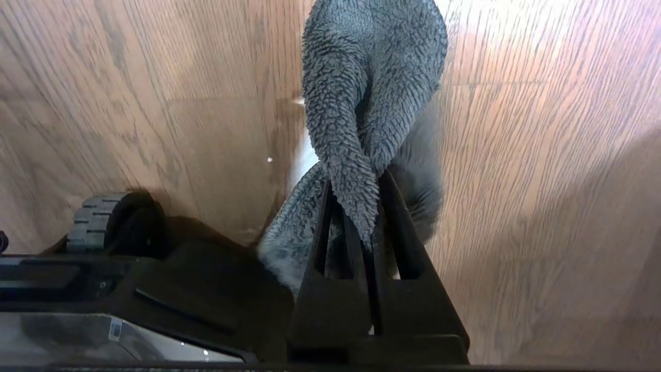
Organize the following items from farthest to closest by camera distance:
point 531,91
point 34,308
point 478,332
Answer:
point 478,332 → point 531,91 → point 34,308

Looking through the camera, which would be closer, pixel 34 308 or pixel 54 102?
pixel 34 308

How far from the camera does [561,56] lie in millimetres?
428

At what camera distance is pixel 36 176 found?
1.716 ft

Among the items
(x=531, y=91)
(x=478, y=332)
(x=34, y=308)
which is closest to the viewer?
(x=34, y=308)

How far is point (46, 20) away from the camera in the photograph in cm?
40.5

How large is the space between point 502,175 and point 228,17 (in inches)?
17.73

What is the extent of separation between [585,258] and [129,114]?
0.791m

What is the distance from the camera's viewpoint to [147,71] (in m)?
0.435

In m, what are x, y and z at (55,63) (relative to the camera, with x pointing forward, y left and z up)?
(0.432, 0.365, 0.165)

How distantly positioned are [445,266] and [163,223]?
0.503 meters

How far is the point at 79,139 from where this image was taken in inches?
19.23

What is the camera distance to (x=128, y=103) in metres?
0.459

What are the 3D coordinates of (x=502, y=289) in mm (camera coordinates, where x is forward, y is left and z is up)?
(647, -329, -194)

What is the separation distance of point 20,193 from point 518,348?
3.295 ft

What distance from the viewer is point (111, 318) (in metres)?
0.331

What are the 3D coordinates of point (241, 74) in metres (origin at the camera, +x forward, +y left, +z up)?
(0.437, 0.121, 0.151)

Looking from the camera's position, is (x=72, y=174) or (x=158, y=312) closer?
(x=158, y=312)

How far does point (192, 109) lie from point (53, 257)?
0.818ft

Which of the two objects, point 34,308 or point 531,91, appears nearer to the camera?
point 34,308

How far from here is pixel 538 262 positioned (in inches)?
24.07

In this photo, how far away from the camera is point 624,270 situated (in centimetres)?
61.0

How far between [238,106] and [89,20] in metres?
0.200
